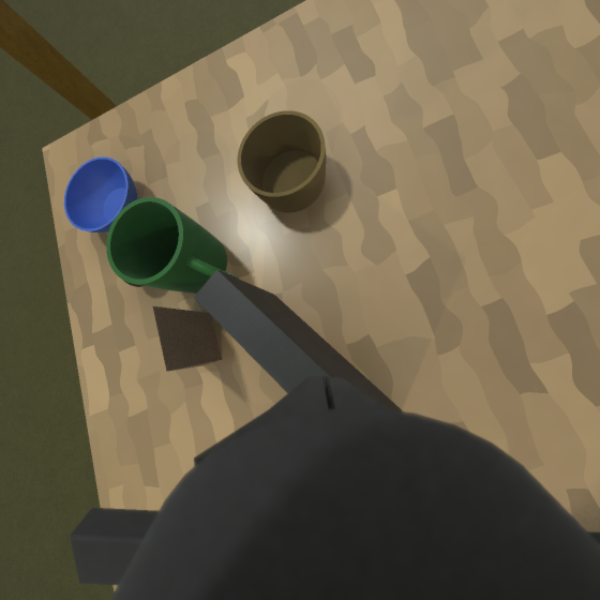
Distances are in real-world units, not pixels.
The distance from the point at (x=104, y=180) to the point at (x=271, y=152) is 24.1 centimeters.
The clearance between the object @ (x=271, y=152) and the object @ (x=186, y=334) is 14.2 centimeters.
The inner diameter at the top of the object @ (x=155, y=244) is 7.5 centimeters.
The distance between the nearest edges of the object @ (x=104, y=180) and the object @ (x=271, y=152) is 15.1 centimeters.
